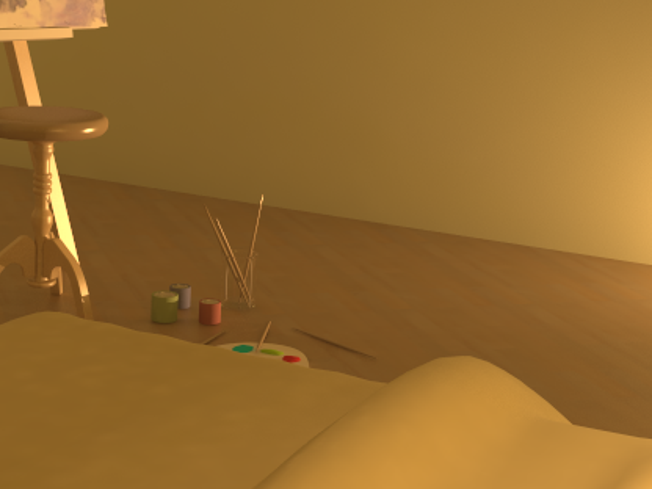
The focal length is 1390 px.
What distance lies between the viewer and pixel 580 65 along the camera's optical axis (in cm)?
475

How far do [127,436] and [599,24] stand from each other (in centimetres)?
326

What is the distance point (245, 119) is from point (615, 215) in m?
1.47

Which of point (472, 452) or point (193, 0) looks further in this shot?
point (193, 0)

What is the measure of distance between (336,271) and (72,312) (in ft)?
3.13

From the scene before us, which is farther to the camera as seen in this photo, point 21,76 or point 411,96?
point 411,96

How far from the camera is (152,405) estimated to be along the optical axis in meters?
1.95

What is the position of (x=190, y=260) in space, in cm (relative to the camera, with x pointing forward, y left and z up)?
(448, 44, -5)

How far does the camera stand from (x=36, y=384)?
2.00 meters

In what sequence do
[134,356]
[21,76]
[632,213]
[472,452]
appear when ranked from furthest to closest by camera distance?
1. [632,213]
2. [21,76]
3. [134,356]
4. [472,452]

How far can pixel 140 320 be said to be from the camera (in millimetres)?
3806

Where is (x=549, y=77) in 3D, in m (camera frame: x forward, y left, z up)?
(4.80, -0.77, 0.58)

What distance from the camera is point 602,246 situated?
4.83m

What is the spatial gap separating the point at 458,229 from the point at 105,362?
3.07 metres

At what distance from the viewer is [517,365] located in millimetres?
3606

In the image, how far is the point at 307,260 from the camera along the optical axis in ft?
15.0

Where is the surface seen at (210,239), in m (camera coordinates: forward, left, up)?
(4.79, 0.40, 0.02)

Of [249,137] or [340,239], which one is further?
[249,137]

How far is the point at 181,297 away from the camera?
3.92 m

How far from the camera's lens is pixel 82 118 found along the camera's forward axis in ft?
12.3

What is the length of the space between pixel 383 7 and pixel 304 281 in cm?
124

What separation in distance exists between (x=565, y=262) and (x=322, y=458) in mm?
3230

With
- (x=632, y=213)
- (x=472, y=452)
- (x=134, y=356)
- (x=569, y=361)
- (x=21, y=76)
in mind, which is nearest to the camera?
(x=472, y=452)
